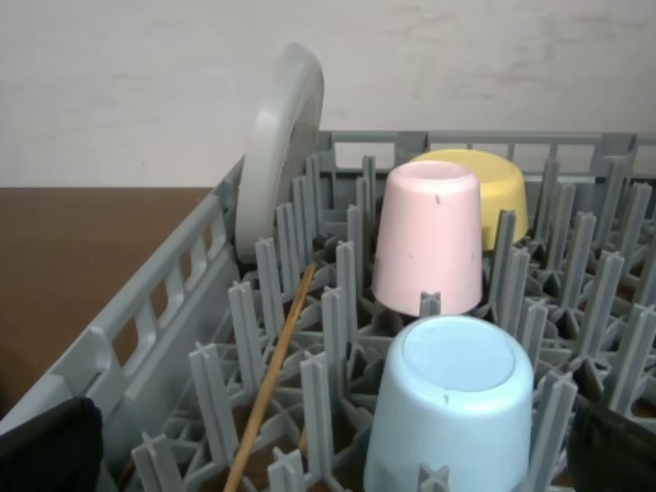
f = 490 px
Is the surface at [56, 156] nearer the camera than the surface at [209, 386] is?

nope

More than 37cm between the camera and the surface at [46, 146]?

yep

Judging from the image, how far is the surface at [640, 53] from the surface at [56, 156]? Use cm.

71.5

How far would I have to move to get from the surface at [46, 146] to the surface at [209, 386] in a straight line? Use cm.

56.4

